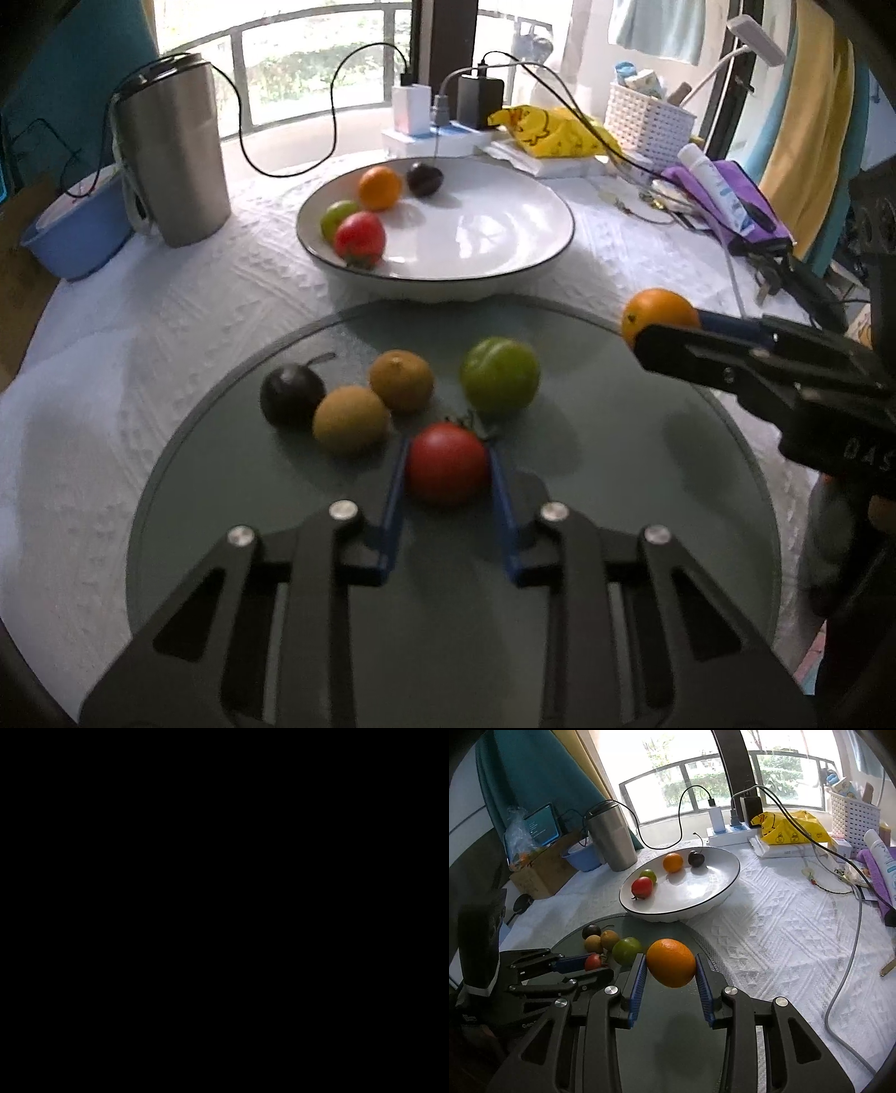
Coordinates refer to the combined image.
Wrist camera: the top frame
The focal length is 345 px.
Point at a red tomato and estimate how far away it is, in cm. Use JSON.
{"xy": [446, 471], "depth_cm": 10.3}
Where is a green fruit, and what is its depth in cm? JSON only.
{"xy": [500, 375], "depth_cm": 12.4}
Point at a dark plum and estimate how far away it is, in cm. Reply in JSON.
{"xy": [293, 395], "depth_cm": 12.0}
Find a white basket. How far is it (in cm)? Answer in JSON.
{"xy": [650, 121], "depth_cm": 28.5}
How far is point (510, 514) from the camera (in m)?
0.081
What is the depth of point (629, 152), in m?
0.324
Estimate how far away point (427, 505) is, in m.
0.118
